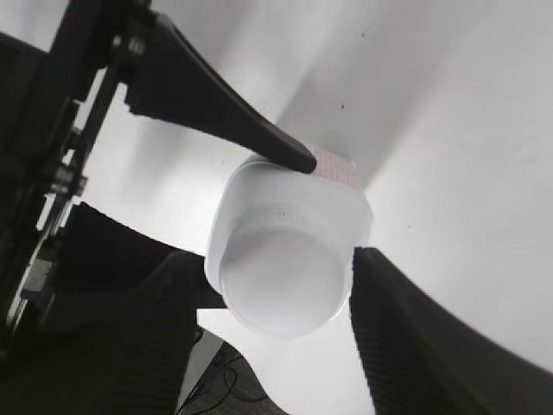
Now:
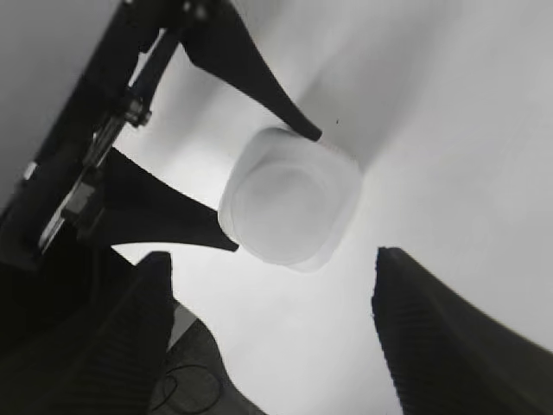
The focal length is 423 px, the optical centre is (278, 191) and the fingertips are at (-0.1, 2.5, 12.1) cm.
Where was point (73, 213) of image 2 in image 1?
[33, 292]
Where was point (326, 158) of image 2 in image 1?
[324, 195]
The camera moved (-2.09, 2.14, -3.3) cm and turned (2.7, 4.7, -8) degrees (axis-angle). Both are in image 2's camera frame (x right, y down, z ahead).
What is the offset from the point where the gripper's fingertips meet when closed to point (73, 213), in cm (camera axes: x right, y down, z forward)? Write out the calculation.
Same point in image 1: (33, 292)
Lens distortion: small
With the camera's turn undone = (33, 292) rotated by (-2.7, -4.7, 8) degrees = (-33, 279)
Parallax in x = -33 - 73 = -106 px
Pixels from centre = -33 - 278 = -311 px
Depth = (focal length * move right - pixels from centre * move ahead) / parallax = (423 * (-2.09) - (-311) * (-3.3)) / (-106) = (-884.07 - 1026.3) / (-106) = -1910.37 / (-106) = 18.0 cm
Right of the camera = (x - centre x) * depth / focal length = (73 - 278) * 18.0 / 423 = -8.7 cm
Down from the camera = (y - centre y) * depth / focal length = (213 - 191) * 18.0 / 423 = 0.9 cm
Offset = (right, down, depth) - fingertips = (-8.7, 0.9, 18.0) - (-0.1, 2.5, 12.1) = (-8.6, -1.6, 5.9) cm
Between the fingers? no
